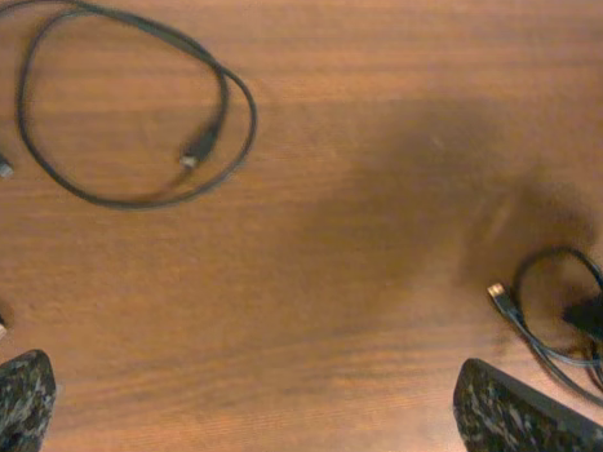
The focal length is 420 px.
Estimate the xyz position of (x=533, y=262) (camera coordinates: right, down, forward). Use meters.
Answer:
(0.227, 0.036, 0.432)

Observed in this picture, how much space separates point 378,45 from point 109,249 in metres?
0.35

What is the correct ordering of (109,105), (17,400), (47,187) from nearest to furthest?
(17,400) < (47,187) < (109,105)

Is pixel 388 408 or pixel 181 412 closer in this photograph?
pixel 181 412

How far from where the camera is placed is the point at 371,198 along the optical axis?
0.41 metres

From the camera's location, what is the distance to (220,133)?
15.74 inches

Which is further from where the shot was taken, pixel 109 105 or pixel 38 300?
pixel 109 105

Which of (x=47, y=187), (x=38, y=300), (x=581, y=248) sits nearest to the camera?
(x=38, y=300)

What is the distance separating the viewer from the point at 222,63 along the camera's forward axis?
0.42m

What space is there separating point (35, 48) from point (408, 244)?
1.333 feet

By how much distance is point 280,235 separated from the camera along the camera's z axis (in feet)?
1.26

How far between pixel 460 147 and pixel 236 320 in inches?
11.42

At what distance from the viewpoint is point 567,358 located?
1.334ft

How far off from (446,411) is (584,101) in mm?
384

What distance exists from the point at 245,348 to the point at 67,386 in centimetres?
14.4

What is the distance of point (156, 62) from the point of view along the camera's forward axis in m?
0.41

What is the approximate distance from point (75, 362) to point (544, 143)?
0.51 m

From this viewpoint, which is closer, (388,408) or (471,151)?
(388,408)

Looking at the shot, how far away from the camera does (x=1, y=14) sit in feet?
1.26

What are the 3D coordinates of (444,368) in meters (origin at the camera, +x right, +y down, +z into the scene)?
(0.126, 0.127, 0.382)

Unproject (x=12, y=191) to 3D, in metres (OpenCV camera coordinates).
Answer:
(-0.253, -0.030, 0.343)

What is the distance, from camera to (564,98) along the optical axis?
0.50m

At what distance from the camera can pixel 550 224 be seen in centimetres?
44.9
